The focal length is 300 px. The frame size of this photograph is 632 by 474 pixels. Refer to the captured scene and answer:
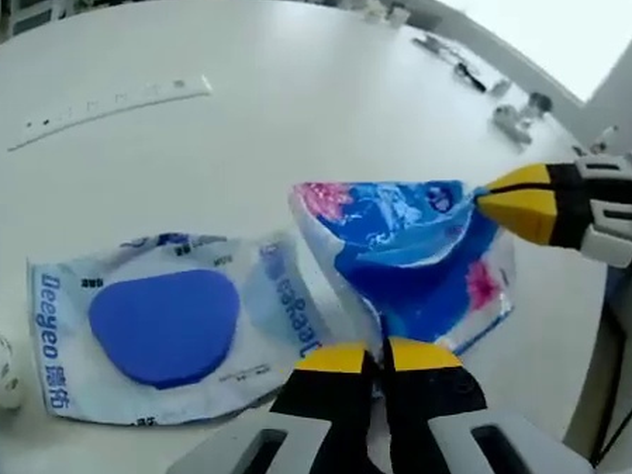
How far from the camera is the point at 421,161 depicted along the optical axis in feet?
1.23

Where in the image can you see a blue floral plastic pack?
[403, 253]

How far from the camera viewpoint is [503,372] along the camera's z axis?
214mm

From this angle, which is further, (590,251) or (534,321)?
(534,321)

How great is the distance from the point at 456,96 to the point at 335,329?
0.68m

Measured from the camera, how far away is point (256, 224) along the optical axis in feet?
0.81

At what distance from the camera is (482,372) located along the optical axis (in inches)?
8.31

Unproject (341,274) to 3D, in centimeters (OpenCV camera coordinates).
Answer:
(1.0, 1.5, 11.5)

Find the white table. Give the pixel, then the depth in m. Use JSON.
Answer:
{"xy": [311, 63], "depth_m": 0.469}

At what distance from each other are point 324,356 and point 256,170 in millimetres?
221

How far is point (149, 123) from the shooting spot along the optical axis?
279 mm

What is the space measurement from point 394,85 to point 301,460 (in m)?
0.60

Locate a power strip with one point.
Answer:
(107,104)

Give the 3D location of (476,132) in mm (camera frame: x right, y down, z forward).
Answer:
(317, -208, 509)

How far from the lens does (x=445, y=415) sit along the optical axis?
60mm

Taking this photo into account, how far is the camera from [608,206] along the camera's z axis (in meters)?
0.10

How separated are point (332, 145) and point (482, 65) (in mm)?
1322

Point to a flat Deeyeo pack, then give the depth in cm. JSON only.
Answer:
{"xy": [163, 324], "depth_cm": 16.9}

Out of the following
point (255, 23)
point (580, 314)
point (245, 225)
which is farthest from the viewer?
point (255, 23)

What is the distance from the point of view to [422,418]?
61 millimetres

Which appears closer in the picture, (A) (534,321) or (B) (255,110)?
(A) (534,321)
